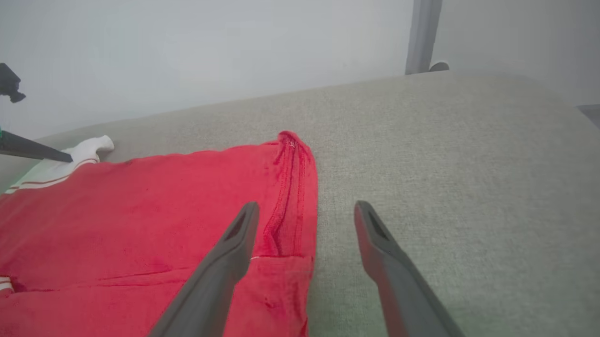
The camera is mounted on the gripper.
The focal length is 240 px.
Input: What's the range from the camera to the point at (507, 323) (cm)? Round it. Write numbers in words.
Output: Thirteen centimetres
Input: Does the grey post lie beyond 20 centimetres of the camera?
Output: Yep
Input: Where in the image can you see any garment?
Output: (139, 211)
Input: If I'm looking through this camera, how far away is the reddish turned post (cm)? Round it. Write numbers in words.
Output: Not in the image
